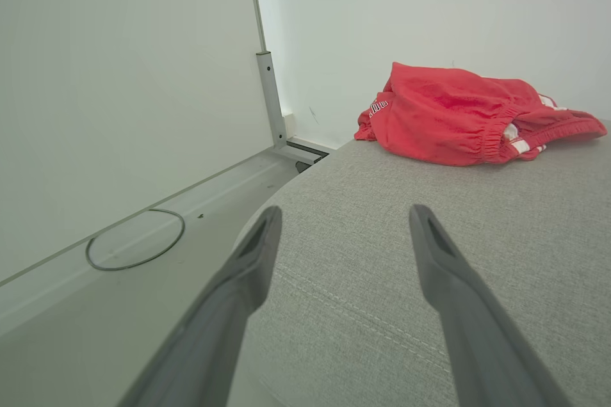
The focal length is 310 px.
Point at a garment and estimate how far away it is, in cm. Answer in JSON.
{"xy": [448, 117], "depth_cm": 34.1}
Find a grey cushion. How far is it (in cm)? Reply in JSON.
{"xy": [599, 230], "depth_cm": 25.9}
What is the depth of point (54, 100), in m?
0.60
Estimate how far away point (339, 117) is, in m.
1.02
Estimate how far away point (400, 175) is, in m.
0.36
